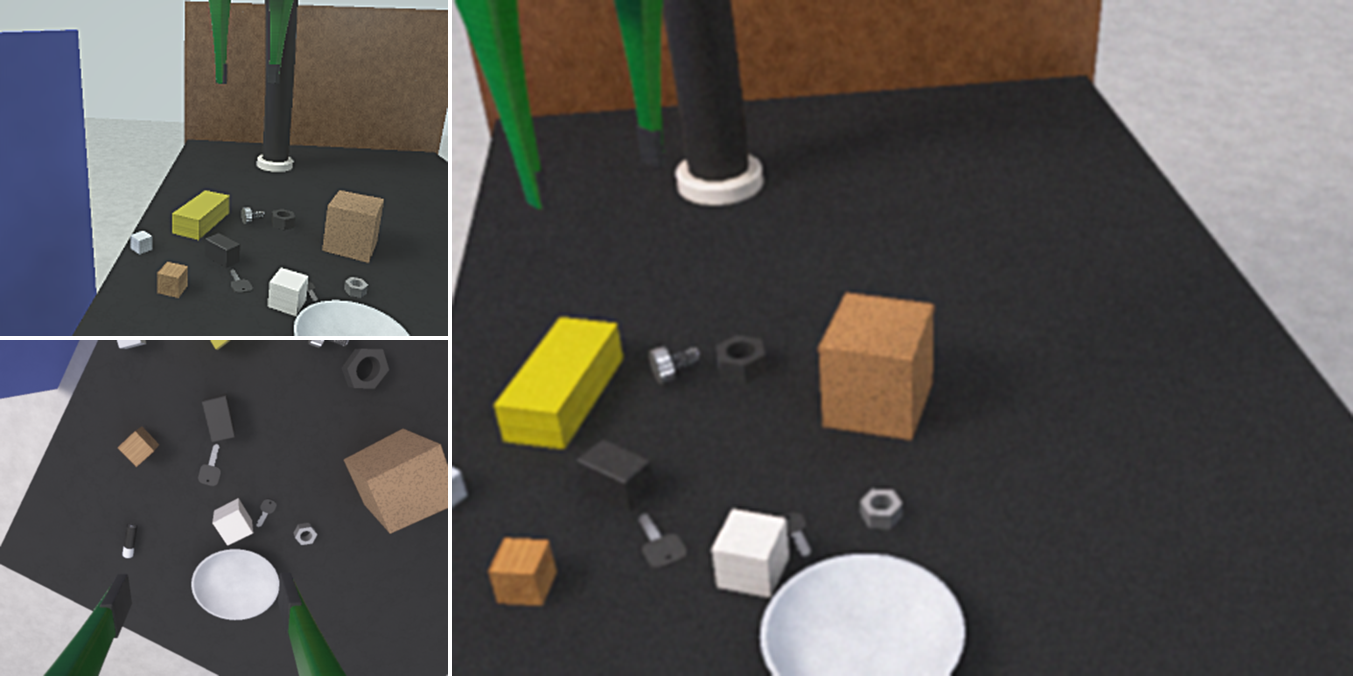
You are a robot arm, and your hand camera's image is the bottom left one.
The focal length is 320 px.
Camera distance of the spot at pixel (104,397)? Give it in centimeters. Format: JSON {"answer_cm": 38.1}
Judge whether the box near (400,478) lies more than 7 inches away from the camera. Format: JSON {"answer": true}
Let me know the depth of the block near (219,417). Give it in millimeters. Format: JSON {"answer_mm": 357}
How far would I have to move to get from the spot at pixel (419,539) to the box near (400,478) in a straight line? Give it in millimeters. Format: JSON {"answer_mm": 169}
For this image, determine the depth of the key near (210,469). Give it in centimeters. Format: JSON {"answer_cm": 41.3}
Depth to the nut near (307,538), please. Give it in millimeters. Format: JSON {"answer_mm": 447}
